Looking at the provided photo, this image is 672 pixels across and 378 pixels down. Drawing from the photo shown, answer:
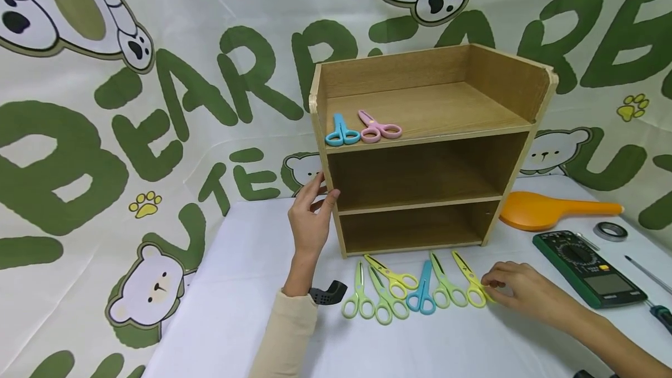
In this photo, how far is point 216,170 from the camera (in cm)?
69.1

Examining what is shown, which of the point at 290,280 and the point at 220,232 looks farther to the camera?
the point at 220,232

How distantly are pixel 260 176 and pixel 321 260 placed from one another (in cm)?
33.6

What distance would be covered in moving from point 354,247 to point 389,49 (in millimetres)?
474

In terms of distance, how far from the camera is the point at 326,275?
1.809 ft

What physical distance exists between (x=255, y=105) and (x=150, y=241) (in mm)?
399

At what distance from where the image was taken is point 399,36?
0.515m

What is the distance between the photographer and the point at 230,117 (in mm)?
639

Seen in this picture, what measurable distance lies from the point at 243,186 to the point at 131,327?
0.444m

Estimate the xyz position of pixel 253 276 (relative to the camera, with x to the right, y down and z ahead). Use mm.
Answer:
(-183, 219, 575)

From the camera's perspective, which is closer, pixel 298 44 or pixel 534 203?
pixel 298 44

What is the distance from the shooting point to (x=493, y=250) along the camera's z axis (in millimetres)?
552

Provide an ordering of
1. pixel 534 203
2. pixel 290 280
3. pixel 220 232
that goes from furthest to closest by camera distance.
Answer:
pixel 220 232
pixel 534 203
pixel 290 280

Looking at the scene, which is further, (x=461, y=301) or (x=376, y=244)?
(x=376, y=244)

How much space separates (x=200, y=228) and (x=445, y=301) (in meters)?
0.598

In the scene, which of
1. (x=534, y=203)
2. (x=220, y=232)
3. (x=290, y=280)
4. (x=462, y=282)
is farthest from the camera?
(x=220, y=232)

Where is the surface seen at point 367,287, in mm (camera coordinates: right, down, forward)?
(63, 222, 518)

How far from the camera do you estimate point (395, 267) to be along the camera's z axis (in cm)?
55.0

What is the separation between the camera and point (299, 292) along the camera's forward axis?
38.5 centimetres

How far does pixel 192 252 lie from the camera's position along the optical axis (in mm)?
646

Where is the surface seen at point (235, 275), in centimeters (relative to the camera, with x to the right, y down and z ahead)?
(-22.8, 22.0, 58.6)

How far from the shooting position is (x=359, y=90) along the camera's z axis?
57.5 centimetres

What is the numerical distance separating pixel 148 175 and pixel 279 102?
317 mm
